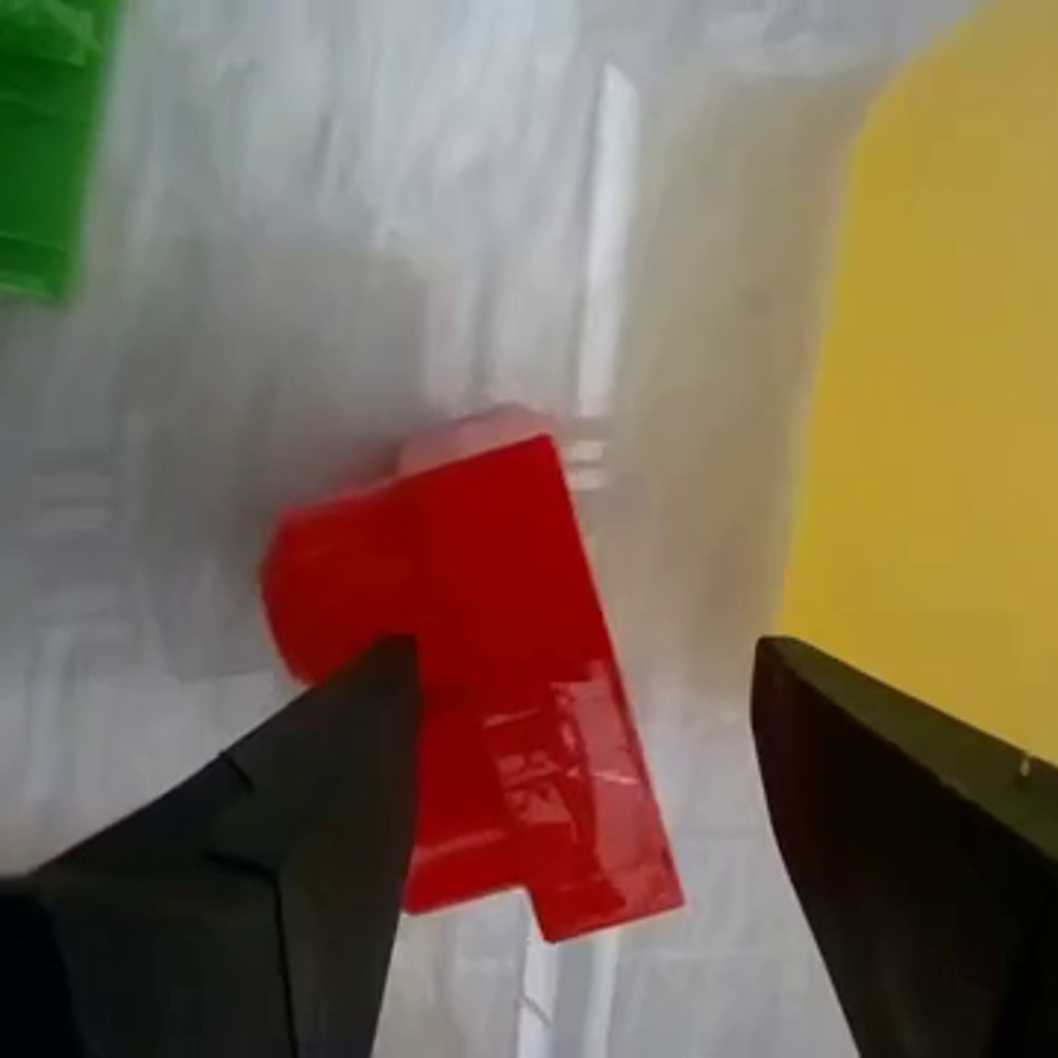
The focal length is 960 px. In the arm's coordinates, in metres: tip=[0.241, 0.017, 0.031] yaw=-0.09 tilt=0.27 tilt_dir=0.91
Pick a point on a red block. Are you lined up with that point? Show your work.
Red block: at (442, 559)
Going straight down, the gripper lands at: (564, 675)
Error right in the picture ≈ -0.015 m
Error up in the picture ≈ 0.014 m
Picture right, in the arm's axes = (cos(yaw), sin(yaw)) = (cos(-0.09), sin(-0.09)) = (0.996, -0.090)
Picture up, in the arm's axes = (-sin(yaw), cos(yaw)) = (0.090, 0.996)
Move = error right · picture right + error up · picture up = -0.015 · (0.996, -0.090) + 0.014 · (0.090, 0.996) = (-0.014, 0.015) m
New position = tip + move = (0.241, 0.017) + (-0.014, 0.015) = (0.227, 0.032) m
Length of the move = √((-0.014)² + 0.015²) = 0.021 m
Lined up (within 0.02 m)? 0.021 ≥ 0.02, so no
